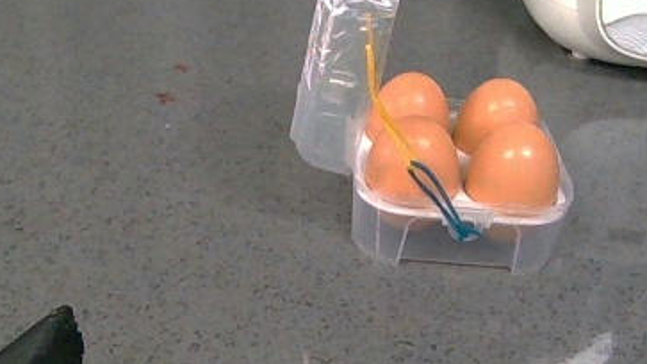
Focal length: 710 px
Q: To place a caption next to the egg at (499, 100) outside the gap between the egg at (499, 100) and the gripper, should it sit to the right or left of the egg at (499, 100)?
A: right
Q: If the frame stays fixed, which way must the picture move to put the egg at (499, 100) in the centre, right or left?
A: left
